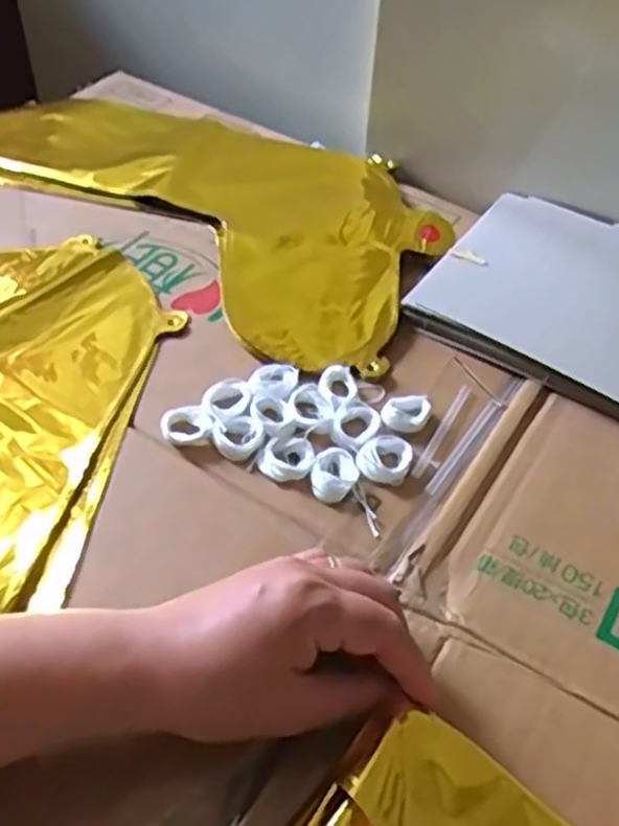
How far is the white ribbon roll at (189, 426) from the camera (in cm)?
45.6
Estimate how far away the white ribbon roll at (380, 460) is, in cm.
44.8
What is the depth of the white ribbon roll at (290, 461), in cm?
44.7
